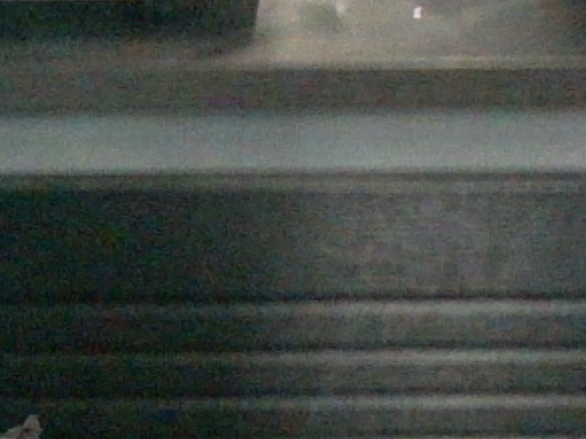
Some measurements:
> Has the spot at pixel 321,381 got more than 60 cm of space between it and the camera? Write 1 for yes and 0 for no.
0
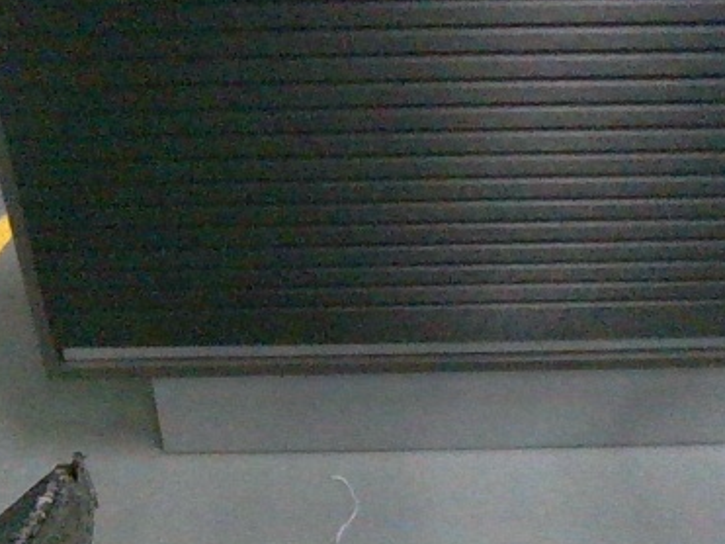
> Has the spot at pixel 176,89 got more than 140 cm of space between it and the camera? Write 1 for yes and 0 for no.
0
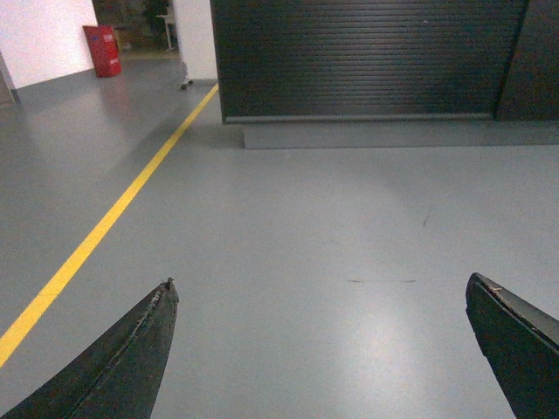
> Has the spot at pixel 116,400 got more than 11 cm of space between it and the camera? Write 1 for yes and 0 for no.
0
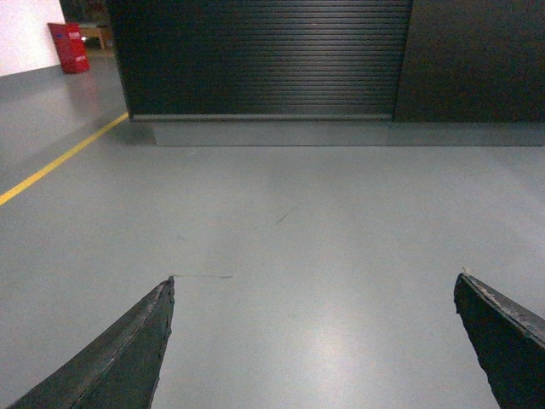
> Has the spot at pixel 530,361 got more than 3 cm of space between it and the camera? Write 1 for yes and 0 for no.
1
